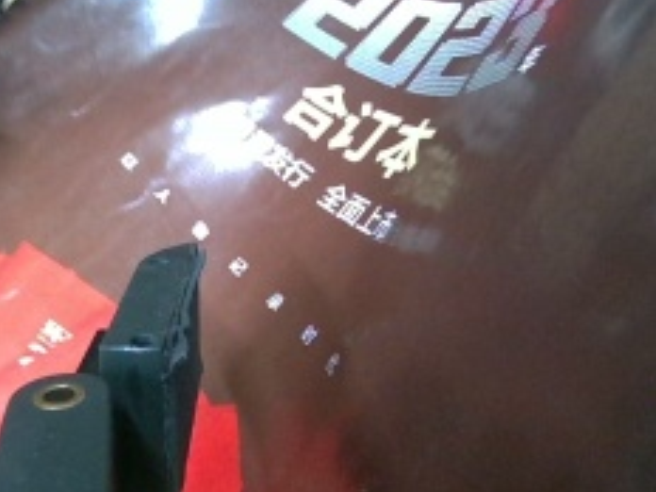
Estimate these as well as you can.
**I need the depth offset of point (52,114) relative to point (1,292), please. I need it in cm.**
2.5 centimetres

**Tell me the distance from the camera to point (244,414). I need it in cm.**
10.6 centimetres

**Could you figure out which of point (57,131) and point (173,219) is farther away?**
point (57,131)

**Report the depth value at point (221,221). I need it in cm.**
13.1 centimetres

**Under 6 centimetres from the camera, point (227,219)?**
nope

